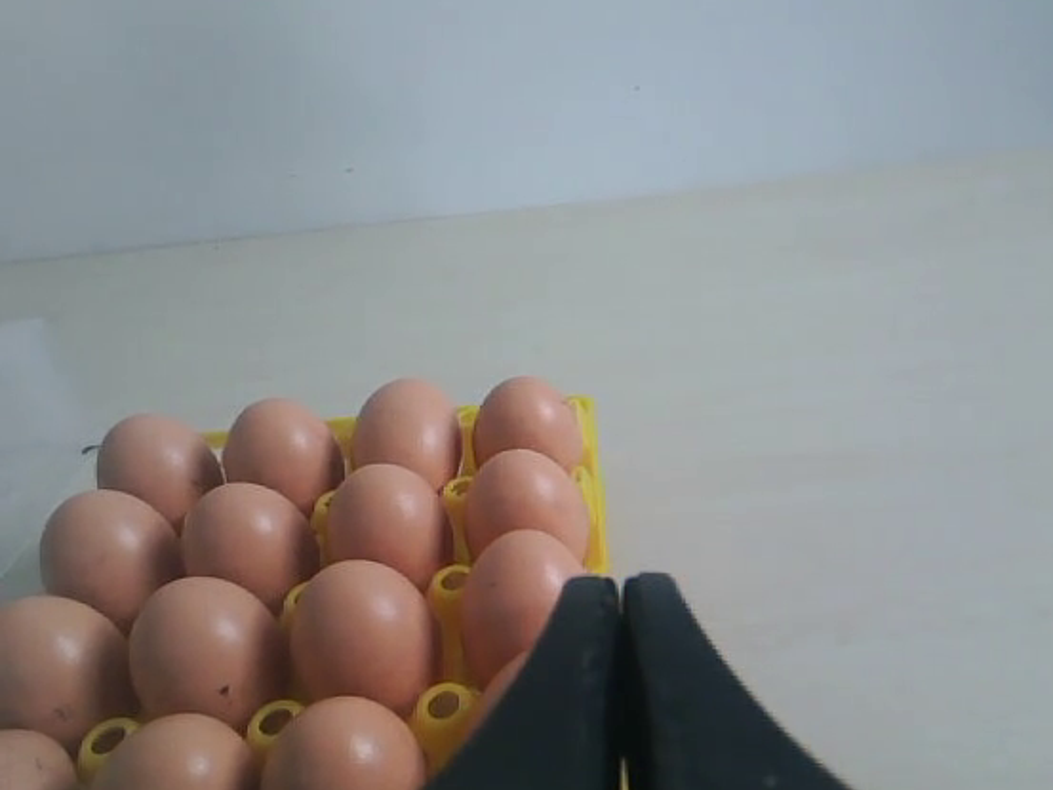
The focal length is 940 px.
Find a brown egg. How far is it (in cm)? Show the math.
Pixel: (107, 553)
Edge pixels: (85, 602), (138, 499)
Apparent size = sqrt((138 - 85)^2 + (602 - 499)^2) = 116 px
Real size: about 3.7 cm
Distance = focal length * real size / apparent size = 940 * 3.7 / 116 = 30.0 cm
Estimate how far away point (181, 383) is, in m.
0.523
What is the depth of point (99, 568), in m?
0.304
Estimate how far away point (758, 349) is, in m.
0.506
